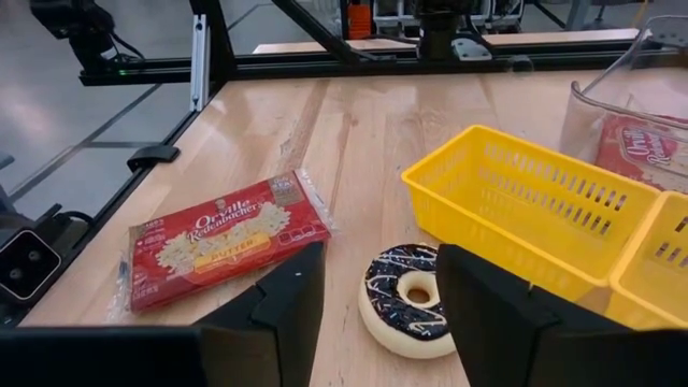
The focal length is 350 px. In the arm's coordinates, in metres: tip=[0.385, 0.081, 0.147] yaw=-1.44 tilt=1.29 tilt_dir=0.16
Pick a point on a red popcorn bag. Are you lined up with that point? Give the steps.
Red popcorn bag: at (220, 242)
Where the gripper would land if lowered straight down: below the image
Gap right in the image ≈ -0.128 m
Gap up in the image ≈ 0.136 m
Image right, in the arm's axes = (cos(yaw), sin(yaw)) = (cos(-1.44), sin(-1.44)) = (0.130, -0.991)
Image up, in the arm's axes = (-sin(yaw), cos(yaw)) = (0.991, 0.130)
Move = gap right × image right + gap up × image up = -0.128 × (0.130, -0.991) + 0.136 × (0.991, 0.130) = (0.118, 0.145) m
Target = tip + move = (0.385, 0.081) + (0.118, 0.145) = (0.503, 0.226) m
Distance to move = √(0.118² + 0.145²) = 0.187 m
Lined up (within 0.02 m)? 0.187 ≥ 0.02, so no
